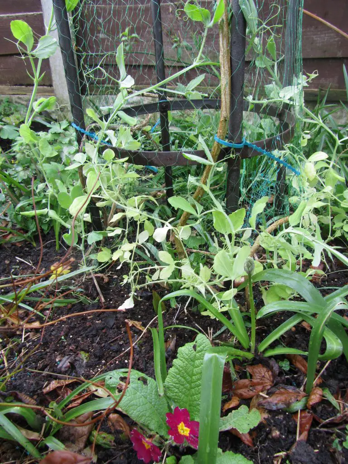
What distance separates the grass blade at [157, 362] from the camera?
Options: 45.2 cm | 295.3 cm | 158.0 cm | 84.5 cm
45.2 cm

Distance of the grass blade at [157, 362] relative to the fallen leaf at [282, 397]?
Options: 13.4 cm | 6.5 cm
13.4 cm

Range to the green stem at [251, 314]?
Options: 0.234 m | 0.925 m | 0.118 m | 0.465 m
0.465 m

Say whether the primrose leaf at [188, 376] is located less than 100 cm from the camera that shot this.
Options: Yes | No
Yes

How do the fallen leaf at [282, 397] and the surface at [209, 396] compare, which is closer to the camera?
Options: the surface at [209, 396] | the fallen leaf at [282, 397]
the surface at [209, 396]

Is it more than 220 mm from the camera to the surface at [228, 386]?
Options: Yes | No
Yes

